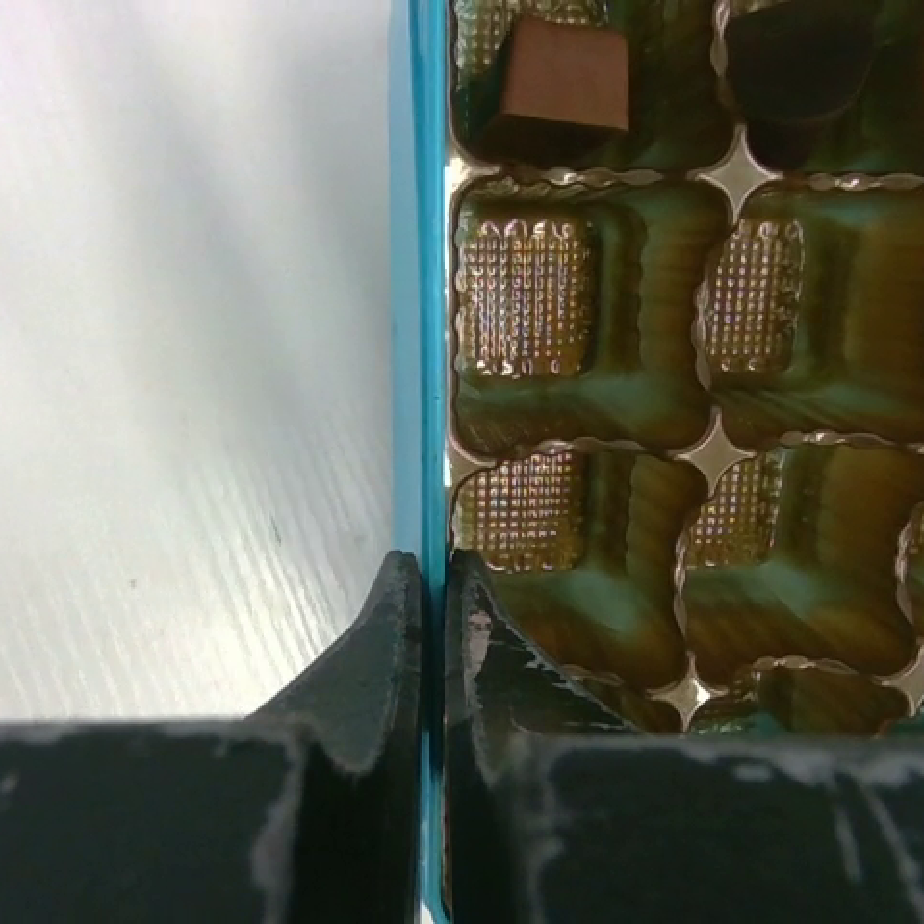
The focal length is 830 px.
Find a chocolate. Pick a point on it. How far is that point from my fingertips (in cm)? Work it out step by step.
Where the fingertips would meet: at (439, 569), depth ≈ 14.9 cm
Chocolate: at (559, 76), depth ≈ 14.5 cm
Ahead = object depth - fingertip depth = 14.5 - 14.9 = -0.4 cm
Right of the fingertips ≈ 2.1 cm
Down from the fingertips ≈ -8.7 cm
Straight-line distance = √(ahead² + right² + down²) = √((-0.4)² + 2.1² + (-8.7)²) = 9.0 cm
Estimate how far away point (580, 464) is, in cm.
17.1
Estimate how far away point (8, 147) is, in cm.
19.8
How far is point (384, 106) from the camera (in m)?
0.20
